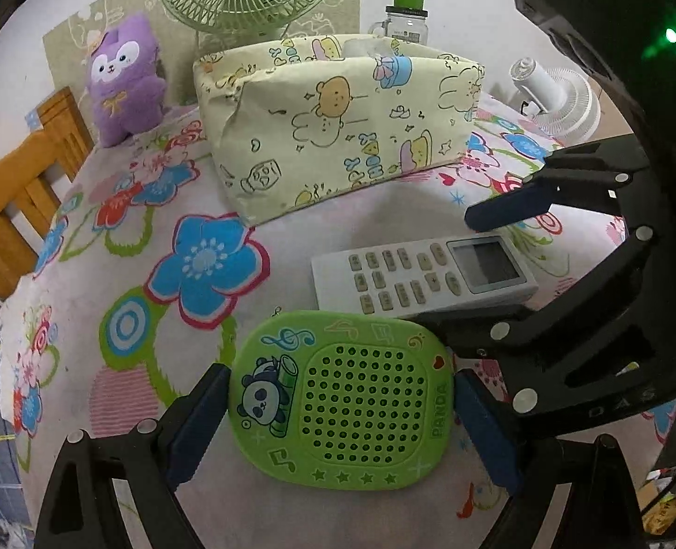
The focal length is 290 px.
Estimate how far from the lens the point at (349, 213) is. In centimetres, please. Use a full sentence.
Seen from the camera, the point at (349, 213) lies at a depth of 19 cm.
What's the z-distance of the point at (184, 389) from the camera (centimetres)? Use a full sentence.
From the lens, the point at (184, 389) is about 12 cm away.
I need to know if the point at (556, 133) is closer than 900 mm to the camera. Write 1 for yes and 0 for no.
1
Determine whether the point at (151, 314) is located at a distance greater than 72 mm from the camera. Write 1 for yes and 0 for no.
1
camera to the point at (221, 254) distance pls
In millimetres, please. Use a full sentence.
The camera is separated from the point at (221, 254) by 173 mm.
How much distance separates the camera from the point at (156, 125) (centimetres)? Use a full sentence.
The z-distance from the camera to the point at (156, 125) is 34 cm.
